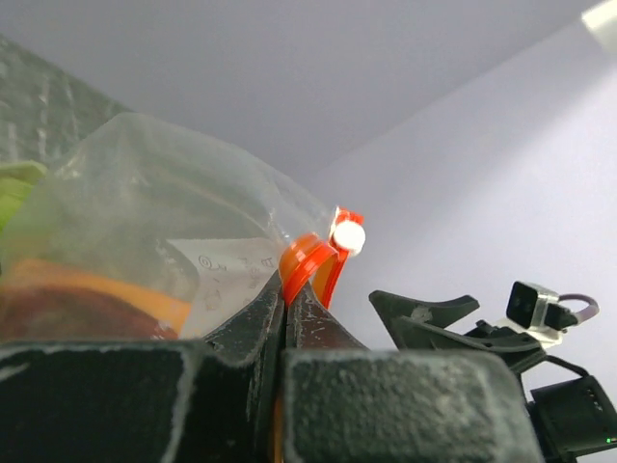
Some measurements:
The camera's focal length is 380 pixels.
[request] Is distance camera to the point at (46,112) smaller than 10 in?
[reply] no
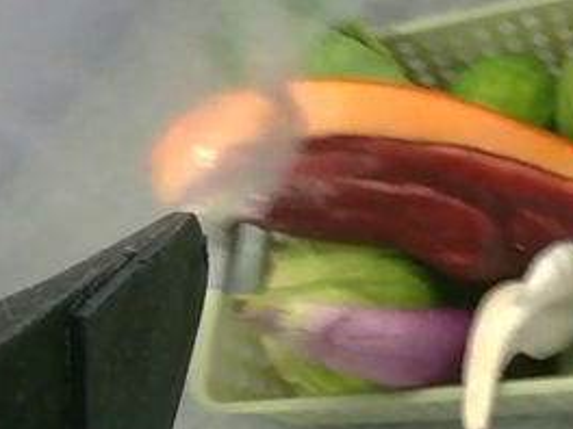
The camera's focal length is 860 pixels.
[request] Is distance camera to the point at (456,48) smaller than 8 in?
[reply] no
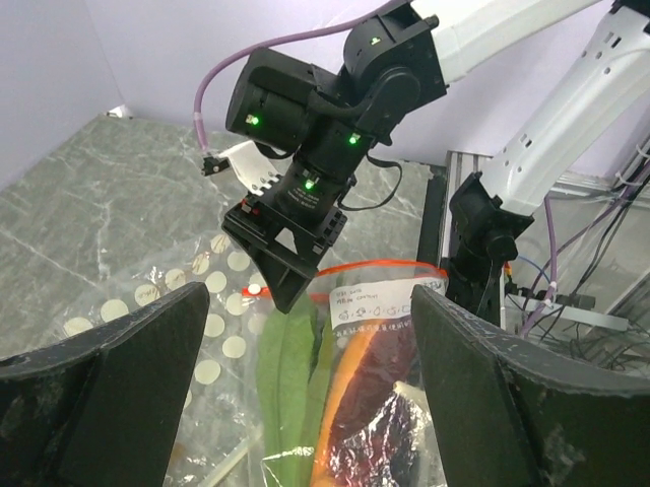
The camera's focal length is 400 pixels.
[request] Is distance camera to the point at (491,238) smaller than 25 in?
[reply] yes
